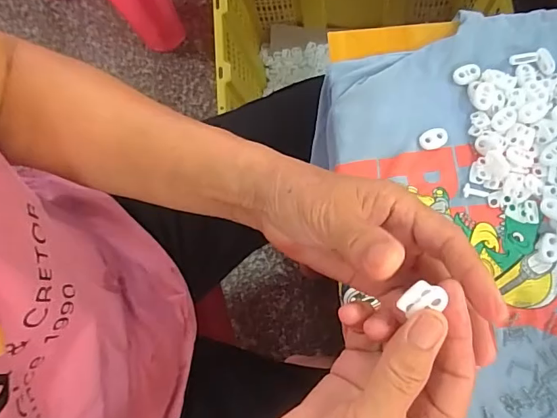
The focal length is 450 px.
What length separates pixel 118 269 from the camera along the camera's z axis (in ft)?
1.289

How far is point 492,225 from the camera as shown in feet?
1.067

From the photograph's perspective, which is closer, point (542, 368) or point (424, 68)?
point (542, 368)

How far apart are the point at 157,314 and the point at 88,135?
0.553 ft

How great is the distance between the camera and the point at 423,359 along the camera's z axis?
0.658ft

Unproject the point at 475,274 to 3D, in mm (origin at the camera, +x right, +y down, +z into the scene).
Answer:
(98, 32, 210)

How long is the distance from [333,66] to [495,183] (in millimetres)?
163

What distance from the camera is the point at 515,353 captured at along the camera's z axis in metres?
0.303

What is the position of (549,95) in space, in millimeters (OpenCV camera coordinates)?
(216, -91, 330)

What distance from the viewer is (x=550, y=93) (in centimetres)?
33.1

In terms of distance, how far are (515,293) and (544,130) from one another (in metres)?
0.130

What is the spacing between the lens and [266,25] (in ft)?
3.047

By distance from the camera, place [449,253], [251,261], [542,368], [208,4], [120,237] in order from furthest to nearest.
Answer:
[208,4]
[251,261]
[120,237]
[542,368]
[449,253]

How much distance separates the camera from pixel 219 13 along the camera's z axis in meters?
0.749

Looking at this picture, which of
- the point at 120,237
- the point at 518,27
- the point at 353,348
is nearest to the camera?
the point at 353,348

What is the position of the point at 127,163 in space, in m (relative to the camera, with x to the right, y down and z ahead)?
(-0.099, -0.030, 0.321)

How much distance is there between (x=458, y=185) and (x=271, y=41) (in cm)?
72.1

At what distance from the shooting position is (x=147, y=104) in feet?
1.061

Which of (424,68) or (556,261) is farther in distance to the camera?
(424,68)

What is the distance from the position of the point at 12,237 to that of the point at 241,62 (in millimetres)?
681

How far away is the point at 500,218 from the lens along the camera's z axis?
12.81 inches

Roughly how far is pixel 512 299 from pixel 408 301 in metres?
0.152

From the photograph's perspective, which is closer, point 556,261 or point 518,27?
point 556,261
